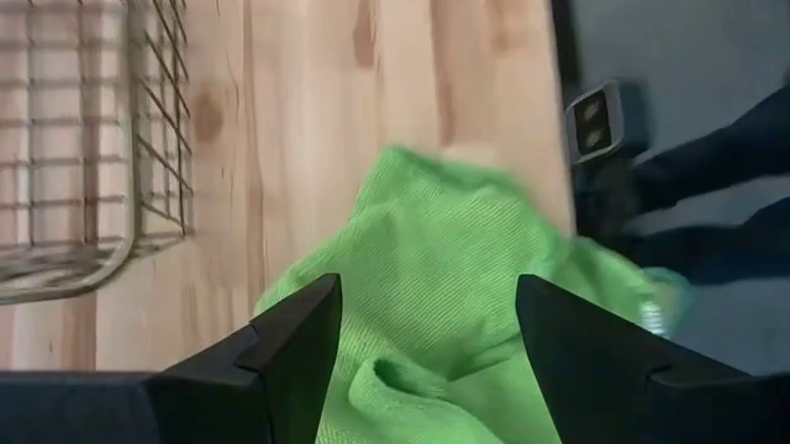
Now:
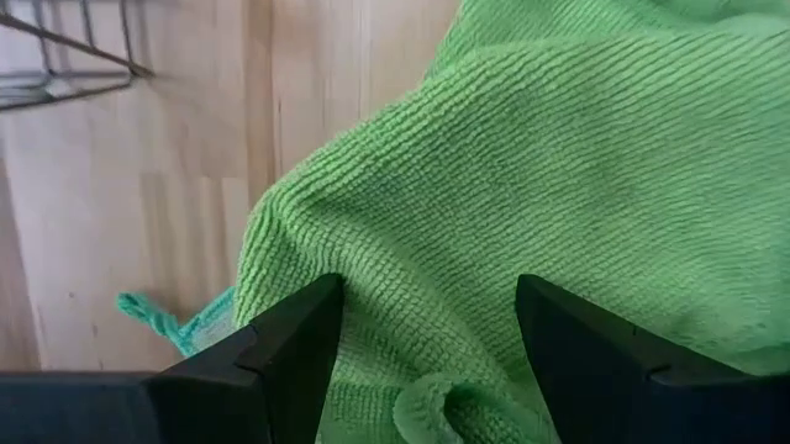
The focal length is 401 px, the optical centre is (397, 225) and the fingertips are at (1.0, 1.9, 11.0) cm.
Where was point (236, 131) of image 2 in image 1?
[241, 259]
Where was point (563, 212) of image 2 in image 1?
[417, 279]
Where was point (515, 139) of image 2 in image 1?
[390, 244]
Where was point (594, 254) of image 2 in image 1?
[435, 297]
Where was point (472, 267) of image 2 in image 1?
[379, 308]
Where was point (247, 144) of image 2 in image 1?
[248, 267]
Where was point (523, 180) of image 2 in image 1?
[396, 264]
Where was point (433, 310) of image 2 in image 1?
[363, 328]
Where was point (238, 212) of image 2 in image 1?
[241, 306]
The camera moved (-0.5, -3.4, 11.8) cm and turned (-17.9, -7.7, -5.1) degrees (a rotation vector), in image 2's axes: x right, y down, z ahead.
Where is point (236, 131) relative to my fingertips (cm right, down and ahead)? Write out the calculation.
Same point in image 1: (241, 259)
Lens distortion: small
Corrected for the turn = (241, 259) rotated by (17.9, 7.7, 5.1) degrees = (301, 122)
Shift in x = 301 - 236 = 65 px
Pixels from centre = 301 - 397 = -96 px
Depth = (focal length * move right - pixels from centre * move ahead) / shift = (401 * (-0.5) - (-96) * 11.8) / 65 = (-200.5 - (-1132.8)) / 65 = 932.3 / 65 = 14.3 cm
Right of the camera = (x - centre x) * depth / focal length = (236 - 397) * 14.3 / 401 = -5.7 cm
Down from the camera = (y - centre y) * depth / focal length = (131 - 225) * 14.3 / 401 = -3.4 cm
From the fingertips = (right, down, depth) - fingertips = (-5.7, -3.4, 14.3) - (1.0, 1.9, 11.0) = (-6.7, -5.3, 3.3) cm
Is that point where the fingertips would close? no
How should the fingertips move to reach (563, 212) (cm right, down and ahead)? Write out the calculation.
Same point in image 1: (417, 279)
Lens distortion: small
Corrected for the turn = (417, 279) rotated by (17.9, 7.7, 5.1) degrees = (473, 157)
Shift in x = 473 - 563 = -90 px
Pixels from centre = 473 - 397 = 76 px
Depth = (focal length * move right - pixels from centre * move ahead) / shift = (401 * (-0.5) - 76 * 11.8) / (-90) = (-200.5 - 896.8) / (-90) = -1097.3 / (-90) = 12.2 cm
Right of the camera = (x - centre x) * depth / focal length = (563 - 397) * 12.2 / 401 = 5.1 cm
Down from the camera = (y - centre y) * depth / focal length = (212 - 225) * 12.2 / 401 = -0.4 cm
From the fingertips = (right, down, depth) - fingertips = (5.1, -0.4, 12.2) - (1.0, 1.9, 11.0) = (4.1, -2.3, 1.2) cm
Is that point where the fingertips would close? no
